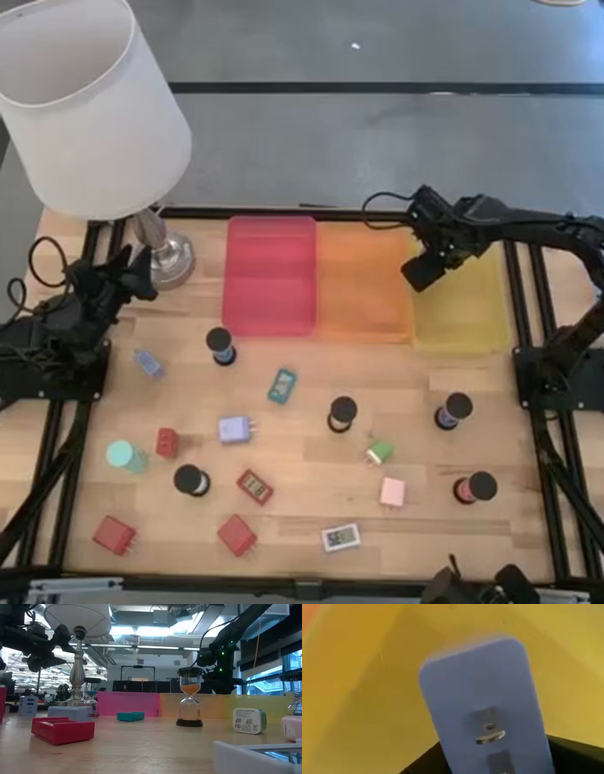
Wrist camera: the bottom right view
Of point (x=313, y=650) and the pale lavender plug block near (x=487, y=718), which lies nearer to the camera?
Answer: Should be the pale lavender plug block near (x=487, y=718).
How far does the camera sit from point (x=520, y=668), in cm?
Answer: About 7.4 centimetres.
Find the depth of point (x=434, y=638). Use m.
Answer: Roughly 0.140 metres from the viewpoint.
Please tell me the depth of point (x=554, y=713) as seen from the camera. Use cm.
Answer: About 15.2 centimetres.
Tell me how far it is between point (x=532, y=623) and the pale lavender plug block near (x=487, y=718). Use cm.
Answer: Close to 8.5 centimetres.
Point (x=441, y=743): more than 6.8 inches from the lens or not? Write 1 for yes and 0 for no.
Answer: 0
